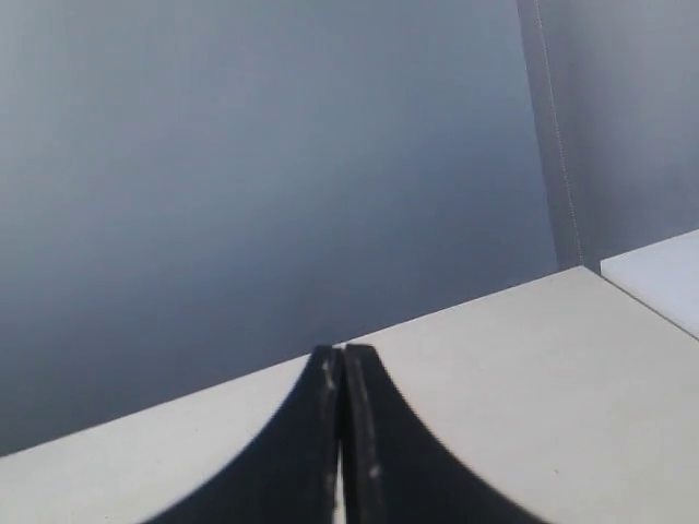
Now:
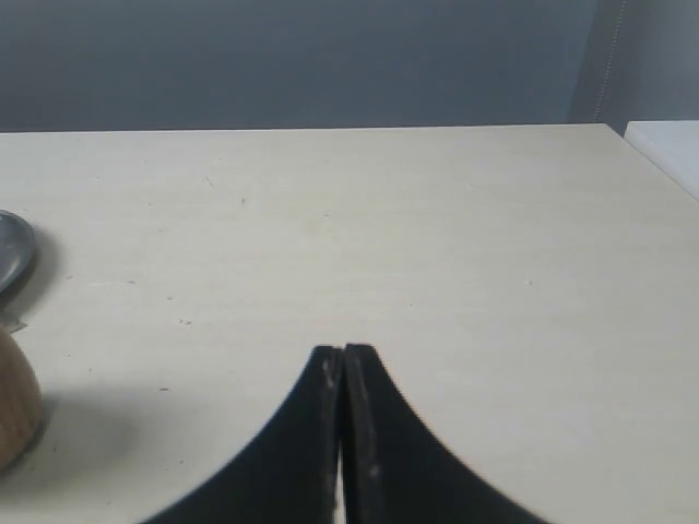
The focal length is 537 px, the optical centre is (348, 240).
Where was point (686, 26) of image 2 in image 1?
[623, 152]
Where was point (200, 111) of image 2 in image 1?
[230, 343]
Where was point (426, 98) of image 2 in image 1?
[422, 273]
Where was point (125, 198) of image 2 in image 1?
[183, 474]
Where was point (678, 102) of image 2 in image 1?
[645, 212]
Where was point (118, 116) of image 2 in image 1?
[160, 369]
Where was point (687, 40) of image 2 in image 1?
[629, 163]
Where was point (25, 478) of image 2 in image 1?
out of view
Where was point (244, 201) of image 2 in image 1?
hidden
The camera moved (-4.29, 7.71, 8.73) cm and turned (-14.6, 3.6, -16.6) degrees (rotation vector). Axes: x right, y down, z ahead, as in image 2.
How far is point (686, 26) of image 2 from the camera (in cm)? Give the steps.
Same point in image 1: (623, 152)
Lens distortion: small
Without the rotation = (623, 152) rotated by (14.6, -3.6, 16.6) degrees = (630, 92)
Shift in y = 92 - 26 = 66 px
Pixels from centre = 92 - 240 = -148 px
Depth = (focal length × move down - pixels from centre × move ahead) / shift = (537 × 7.71 - (-148) × 8.73) / 66 = (4140.27 - (-1292.04)) / 66 = 5432.31 / 66 = 82.3 cm
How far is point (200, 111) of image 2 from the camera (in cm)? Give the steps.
Same point in image 1: (230, 343)
Lens distortion: small
Without the rotation = (230, 343) rotated by (14.6, -3.6, 16.6) degrees = (190, 164)
Shift in y = 164 - 111 = 53 px
Pixels from centre = 164 - 240 = -76 px
Depth = (focal length × move down - pixels from centre × move ahead) / shift = (537 × 7.71 - (-76) × 8.73) / 53 = (4140.27 - (-663.48)) / 53 = 4803.75 / 53 = 90.6 cm
